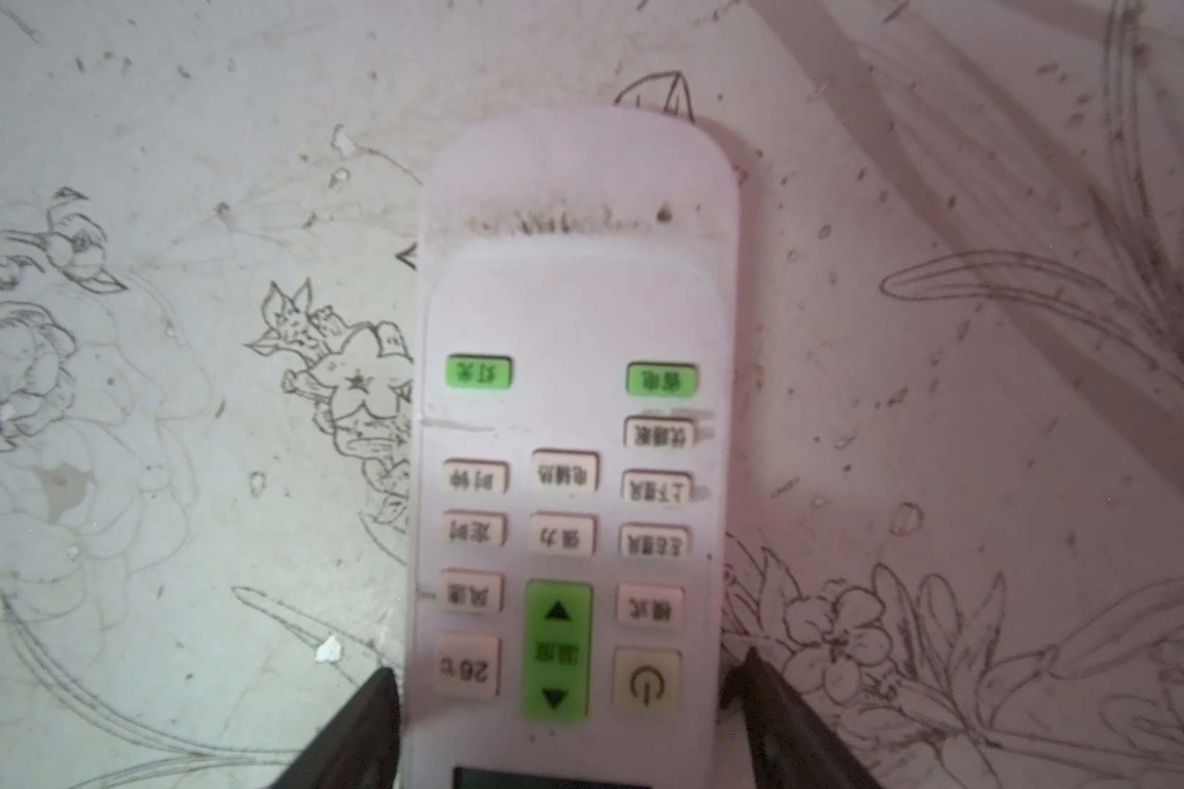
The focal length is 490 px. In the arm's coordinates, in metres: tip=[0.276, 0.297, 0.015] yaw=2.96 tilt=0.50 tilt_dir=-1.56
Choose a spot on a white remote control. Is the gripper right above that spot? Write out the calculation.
White remote control: pixel (579, 299)
Going straight down, the gripper lands at: (564, 696)
Gap right in the picture ≈ 0.003 m
Gap up in the picture ≈ 0.070 m
Picture right, in the arm's axes = (cos(yaw), sin(yaw)) = (cos(2.96), sin(2.96)) = (-0.984, 0.181)
Picture up, in the arm's axes = (-sin(yaw), cos(yaw)) = (-0.181, -0.984)
Move = gap right × picture right + gap up × picture up = 0.003 × (-0.984, 0.181) + 0.070 × (-0.181, -0.984) = (-0.016, -0.068) m
Target = tip + move = (0.276, 0.297) + (-0.016, -0.068) = (0.260, 0.229) m
Distance to move = √((-0.016)² + (-0.068)²) = 0.070 m
Lined up (within 0.02 m)? 0.070 ≥ 0.02, so no
